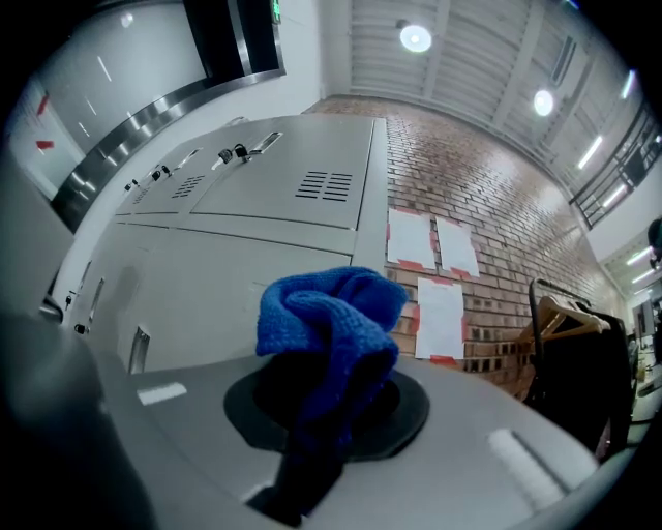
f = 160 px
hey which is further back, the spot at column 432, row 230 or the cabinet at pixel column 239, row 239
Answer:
spot at column 432, row 230
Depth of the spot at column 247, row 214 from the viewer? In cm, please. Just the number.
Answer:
17.7
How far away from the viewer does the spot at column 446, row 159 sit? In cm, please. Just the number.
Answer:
105.0
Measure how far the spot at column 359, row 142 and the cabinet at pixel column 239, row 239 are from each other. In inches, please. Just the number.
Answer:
11.0
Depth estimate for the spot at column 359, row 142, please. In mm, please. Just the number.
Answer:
257
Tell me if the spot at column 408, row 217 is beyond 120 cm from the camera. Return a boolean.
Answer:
False
